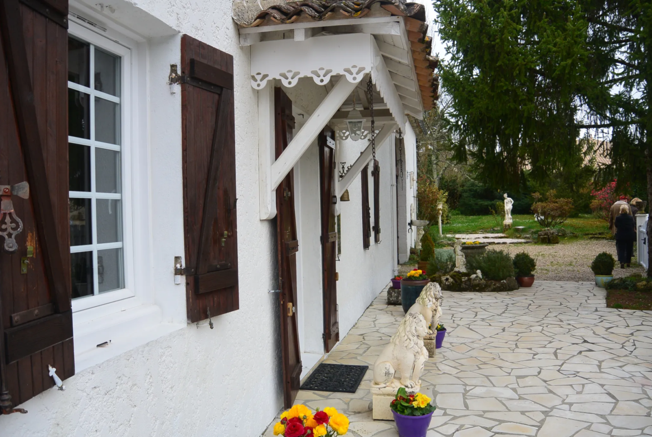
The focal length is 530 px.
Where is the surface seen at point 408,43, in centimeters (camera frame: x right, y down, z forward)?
(63, -135, 404)

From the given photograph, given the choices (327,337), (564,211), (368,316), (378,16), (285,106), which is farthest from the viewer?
(564,211)

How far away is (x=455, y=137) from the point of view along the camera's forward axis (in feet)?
40.1

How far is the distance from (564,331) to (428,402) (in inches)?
168

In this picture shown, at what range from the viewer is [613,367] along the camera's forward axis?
5844mm

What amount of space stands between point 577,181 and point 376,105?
279 inches

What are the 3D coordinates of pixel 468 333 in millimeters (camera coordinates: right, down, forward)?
(2034, 1640, 7508)

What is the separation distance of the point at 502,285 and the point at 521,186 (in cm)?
223

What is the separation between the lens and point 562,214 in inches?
957

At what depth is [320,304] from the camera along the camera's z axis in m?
6.16

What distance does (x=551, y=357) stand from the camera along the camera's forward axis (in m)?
6.27

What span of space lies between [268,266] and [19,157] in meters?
2.63

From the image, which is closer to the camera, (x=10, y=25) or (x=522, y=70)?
(x=10, y=25)

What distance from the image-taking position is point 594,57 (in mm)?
10180

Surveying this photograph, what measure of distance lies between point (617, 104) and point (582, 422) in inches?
304

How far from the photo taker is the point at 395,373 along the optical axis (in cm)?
461

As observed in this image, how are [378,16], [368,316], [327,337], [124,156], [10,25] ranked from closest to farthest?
[10,25], [124,156], [378,16], [327,337], [368,316]

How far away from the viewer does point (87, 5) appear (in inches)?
95.7

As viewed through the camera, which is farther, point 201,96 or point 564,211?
point 564,211

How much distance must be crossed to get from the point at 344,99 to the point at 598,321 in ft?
20.4

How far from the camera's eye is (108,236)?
269 centimetres

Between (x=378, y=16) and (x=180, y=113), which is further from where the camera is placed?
(x=378, y=16)

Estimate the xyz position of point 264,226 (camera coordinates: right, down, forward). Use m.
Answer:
(-0.48, 0.07, 4.14)
